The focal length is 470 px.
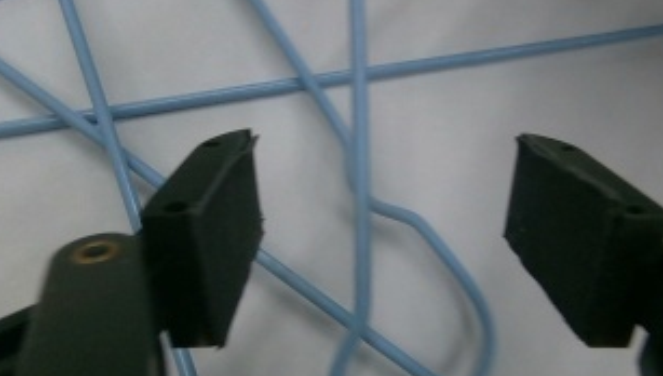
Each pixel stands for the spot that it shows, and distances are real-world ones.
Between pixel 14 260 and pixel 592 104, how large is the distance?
0.23m

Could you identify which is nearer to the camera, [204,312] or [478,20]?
[204,312]

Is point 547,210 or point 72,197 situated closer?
point 547,210

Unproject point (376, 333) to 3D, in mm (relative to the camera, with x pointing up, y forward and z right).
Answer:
(-48, 151, 15)

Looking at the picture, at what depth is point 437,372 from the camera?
0.491 ft

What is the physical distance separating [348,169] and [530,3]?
126mm

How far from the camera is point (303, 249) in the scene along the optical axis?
6.30 inches

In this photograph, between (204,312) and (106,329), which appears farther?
(204,312)

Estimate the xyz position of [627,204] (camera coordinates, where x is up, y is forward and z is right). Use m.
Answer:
(-0.003, 0.075, 0.049)

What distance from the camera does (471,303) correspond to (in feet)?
0.53

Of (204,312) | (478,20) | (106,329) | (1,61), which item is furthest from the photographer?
(478,20)

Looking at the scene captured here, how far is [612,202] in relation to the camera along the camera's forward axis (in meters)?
0.08

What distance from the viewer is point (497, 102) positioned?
0.19m

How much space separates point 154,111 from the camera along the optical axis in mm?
172

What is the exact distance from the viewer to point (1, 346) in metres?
0.07

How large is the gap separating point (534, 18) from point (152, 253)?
20.4 centimetres

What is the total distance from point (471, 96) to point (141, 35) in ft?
0.43

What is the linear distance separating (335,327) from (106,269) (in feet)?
0.30

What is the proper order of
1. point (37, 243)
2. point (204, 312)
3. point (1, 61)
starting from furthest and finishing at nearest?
point (1, 61), point (37, 243), point (204, 312)

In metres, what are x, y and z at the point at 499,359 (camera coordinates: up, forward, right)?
(-0.059, 0.154, 0.057)

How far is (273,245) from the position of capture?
159 millimetres

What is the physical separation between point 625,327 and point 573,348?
0.09 metres

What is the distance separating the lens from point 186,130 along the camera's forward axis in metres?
0.17
